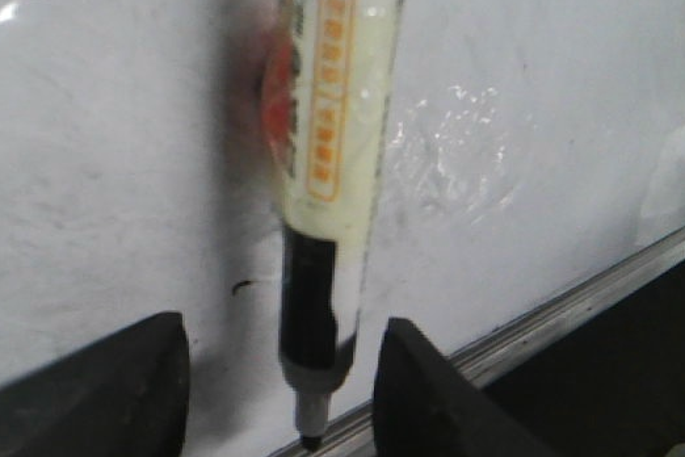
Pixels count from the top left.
Q: Which is closest to the pincers, the marker located at x=341, y=87 or the tiny black dash located at x=243, y=284?
A: the tiny black dash
